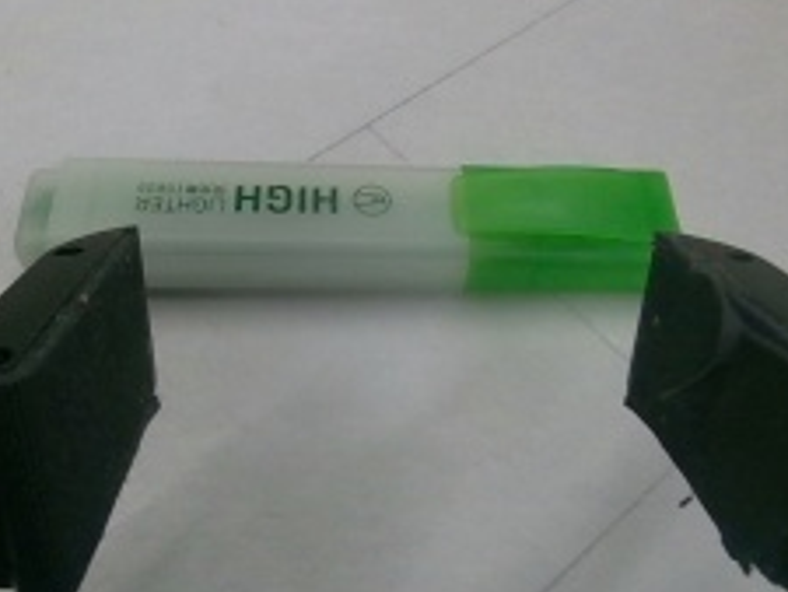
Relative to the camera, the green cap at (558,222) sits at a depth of fourteen centimetres.
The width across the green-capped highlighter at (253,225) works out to two centimetres.
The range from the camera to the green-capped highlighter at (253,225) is fourteen centimetres.
